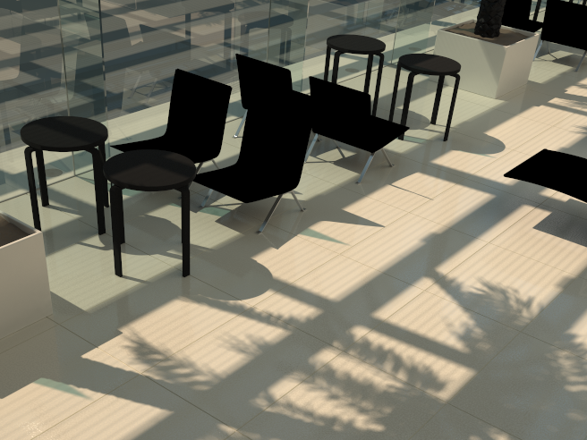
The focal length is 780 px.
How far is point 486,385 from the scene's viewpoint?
514 centimetres

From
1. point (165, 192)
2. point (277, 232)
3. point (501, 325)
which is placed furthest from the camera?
point (165, 192)

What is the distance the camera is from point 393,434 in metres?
4.62

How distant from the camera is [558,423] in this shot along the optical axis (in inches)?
191

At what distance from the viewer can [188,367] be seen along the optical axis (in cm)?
506

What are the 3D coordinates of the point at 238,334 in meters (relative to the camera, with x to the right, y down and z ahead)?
(-0.39, 0.79, 5.45)

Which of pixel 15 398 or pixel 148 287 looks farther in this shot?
pixel 148 287

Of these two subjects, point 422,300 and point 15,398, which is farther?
point 422,300

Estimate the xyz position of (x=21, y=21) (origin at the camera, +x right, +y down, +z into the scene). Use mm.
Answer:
(-2195, -1558, 6685)

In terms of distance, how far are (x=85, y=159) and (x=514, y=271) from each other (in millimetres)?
3970

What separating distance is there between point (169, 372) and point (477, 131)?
581 centimetres

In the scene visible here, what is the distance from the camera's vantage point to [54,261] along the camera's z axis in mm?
6149

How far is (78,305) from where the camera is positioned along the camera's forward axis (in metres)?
5.62

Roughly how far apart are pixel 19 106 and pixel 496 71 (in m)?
6.22

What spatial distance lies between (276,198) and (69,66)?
212 centimetres

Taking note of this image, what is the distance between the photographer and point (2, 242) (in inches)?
202

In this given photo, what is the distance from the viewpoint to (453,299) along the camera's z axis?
611 cm

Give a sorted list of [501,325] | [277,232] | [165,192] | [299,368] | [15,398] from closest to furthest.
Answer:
[15,398], [299,368], [501,325], [277,232], [165,192]

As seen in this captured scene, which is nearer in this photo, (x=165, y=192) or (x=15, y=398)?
(x=15, y=398)

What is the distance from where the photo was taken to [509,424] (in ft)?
15.7

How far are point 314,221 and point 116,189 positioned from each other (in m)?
2.05

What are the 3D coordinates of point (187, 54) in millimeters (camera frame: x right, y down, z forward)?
(-1072, -1631, 8345)

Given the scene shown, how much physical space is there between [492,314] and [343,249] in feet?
4.59
